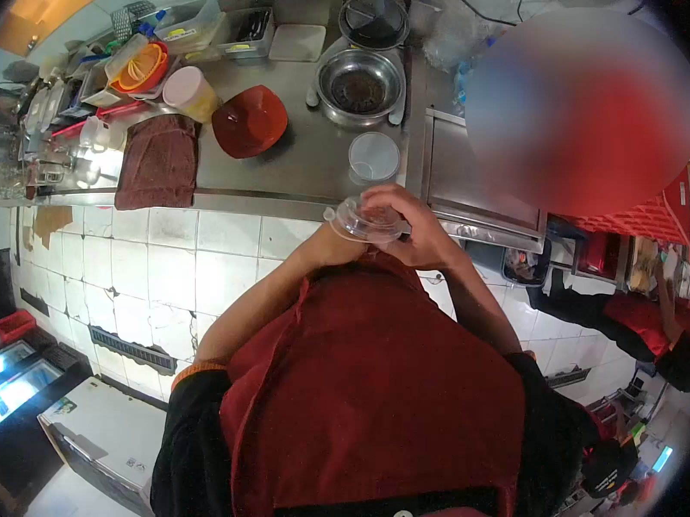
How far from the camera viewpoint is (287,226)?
56.68 inches

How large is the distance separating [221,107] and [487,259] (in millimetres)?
1603

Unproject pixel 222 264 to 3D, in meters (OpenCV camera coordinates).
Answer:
(-0.715, 0.037, 1.446)

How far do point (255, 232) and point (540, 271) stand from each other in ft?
5.19

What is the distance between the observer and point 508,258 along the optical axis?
1.09m

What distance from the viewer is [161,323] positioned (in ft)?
4.75

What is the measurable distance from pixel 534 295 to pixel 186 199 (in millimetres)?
2074

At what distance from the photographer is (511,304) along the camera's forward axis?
1.58 m

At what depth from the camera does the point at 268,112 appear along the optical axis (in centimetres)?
51.7

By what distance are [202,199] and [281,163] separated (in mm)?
215

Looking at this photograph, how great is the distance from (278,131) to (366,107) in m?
0.23

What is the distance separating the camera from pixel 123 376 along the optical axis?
1425 mm

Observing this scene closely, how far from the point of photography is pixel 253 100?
511 millimetres

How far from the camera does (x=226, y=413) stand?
0.18 metres

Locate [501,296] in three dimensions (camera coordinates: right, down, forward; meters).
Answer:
(1.074, 0.255, 1.582)

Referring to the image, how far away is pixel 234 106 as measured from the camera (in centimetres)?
51.1

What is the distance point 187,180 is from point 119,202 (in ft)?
0.81

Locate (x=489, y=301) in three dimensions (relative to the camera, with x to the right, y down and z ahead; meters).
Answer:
(0.224, 0.065, 0.364)
